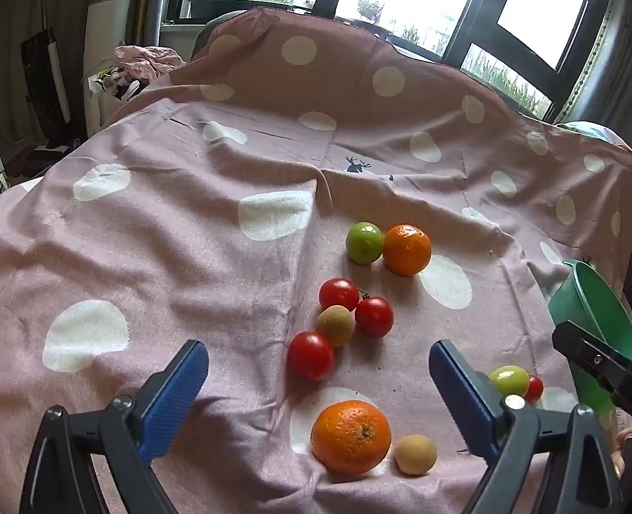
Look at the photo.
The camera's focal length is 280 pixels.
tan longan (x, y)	<416, 454>
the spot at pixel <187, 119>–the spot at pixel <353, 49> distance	0.350 metres
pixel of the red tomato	<311, 356>
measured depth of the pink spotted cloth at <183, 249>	0.199 metres
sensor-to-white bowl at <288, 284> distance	can't see any white bowl
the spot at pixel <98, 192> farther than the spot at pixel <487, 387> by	0.147 metres
